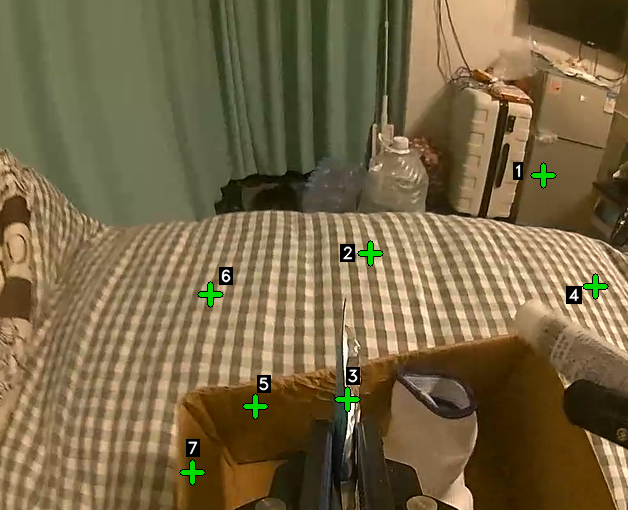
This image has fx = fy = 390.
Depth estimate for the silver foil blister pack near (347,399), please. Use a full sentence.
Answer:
The distance between the lens and the silver foil blister pack near (347,399) is 113 mm.
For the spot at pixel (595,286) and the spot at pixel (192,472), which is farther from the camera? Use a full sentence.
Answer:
Depth comparison of the spot at pixel (595,286) and the spot at pixel (192,472): the farther is the spot at pixel (595,286).
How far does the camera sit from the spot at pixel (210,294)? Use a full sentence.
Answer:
Along the camera's viewing axis, the spot at pixel (210,294) is 361 mm out.
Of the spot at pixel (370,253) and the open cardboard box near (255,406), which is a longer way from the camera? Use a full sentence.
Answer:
Looking at the spot at pixel (370,253) and the open cardboard box near (255,406), the one further back is the spot at pixel (370,253).
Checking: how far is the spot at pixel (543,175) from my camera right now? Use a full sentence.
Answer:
From the lens, the spot at pixel (543,175) is about 1360 mm away.
